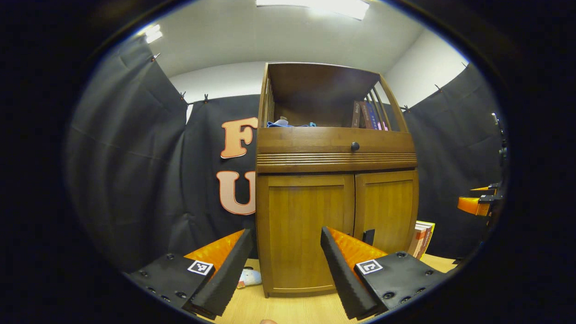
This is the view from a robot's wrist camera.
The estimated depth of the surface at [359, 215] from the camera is 37.2 cm.
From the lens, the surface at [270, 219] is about 38.2 cm away.
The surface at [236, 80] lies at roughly 150.9 cm from the camera.
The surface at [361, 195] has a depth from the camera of 38.1 cm.
